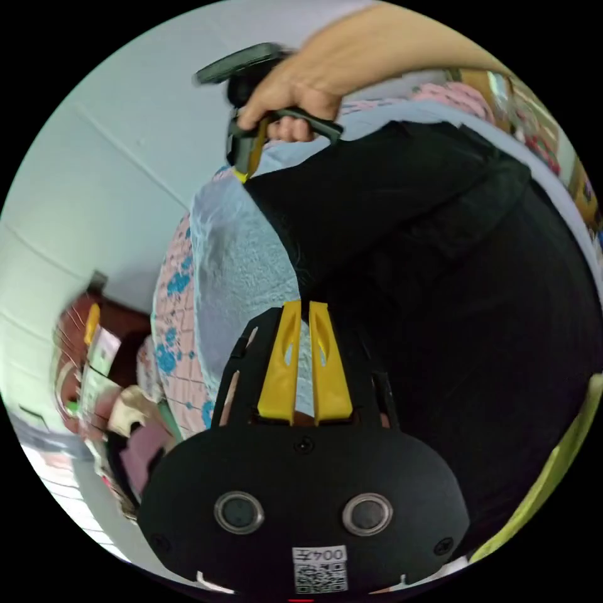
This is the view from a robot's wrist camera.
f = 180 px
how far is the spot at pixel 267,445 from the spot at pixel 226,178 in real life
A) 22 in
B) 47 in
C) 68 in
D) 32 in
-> D)
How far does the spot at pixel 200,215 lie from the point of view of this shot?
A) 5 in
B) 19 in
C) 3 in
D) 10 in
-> B)
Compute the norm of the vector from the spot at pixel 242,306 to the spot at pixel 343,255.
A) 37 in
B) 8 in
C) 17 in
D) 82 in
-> B)
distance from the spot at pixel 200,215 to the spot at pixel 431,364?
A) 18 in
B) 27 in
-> B)
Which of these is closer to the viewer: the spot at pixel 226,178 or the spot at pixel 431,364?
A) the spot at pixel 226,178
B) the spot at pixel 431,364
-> B)
